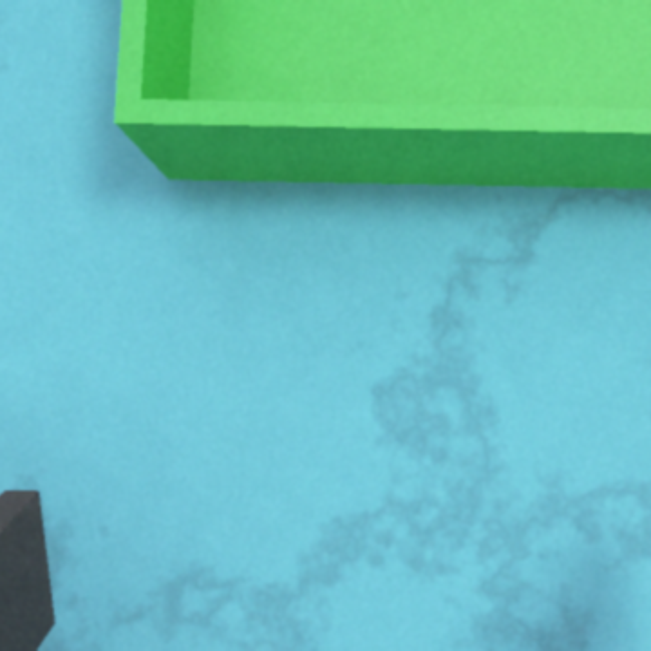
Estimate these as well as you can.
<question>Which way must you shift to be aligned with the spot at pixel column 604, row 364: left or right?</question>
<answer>Right.</answer>
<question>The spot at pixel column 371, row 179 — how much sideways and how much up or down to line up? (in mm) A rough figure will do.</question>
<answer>Left: 10 mm, up: 48 mm.</answer>
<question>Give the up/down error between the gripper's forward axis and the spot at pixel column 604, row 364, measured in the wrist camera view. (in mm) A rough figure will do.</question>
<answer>Up: 14 mm.</answer>
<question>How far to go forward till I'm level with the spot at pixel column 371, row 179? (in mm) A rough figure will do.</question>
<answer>61 mm.</answer>
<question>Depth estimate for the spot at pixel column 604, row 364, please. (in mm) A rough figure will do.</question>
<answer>162 mm.</answer>
